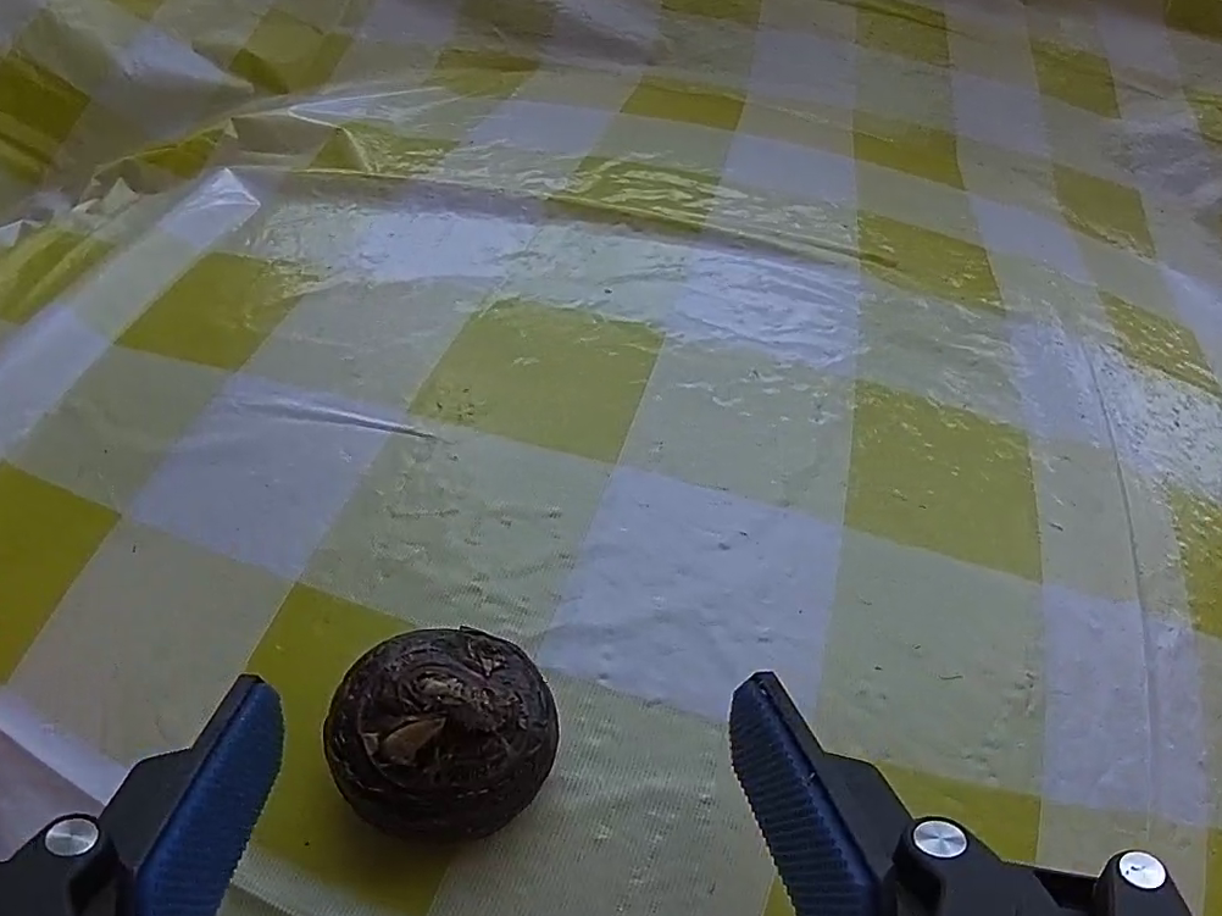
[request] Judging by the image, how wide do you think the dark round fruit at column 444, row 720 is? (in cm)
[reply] around 4.0 centimeters
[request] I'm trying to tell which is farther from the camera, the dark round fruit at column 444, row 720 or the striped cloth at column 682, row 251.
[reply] the striped cloth
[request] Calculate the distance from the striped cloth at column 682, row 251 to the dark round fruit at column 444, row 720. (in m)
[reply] around 0.184 meters
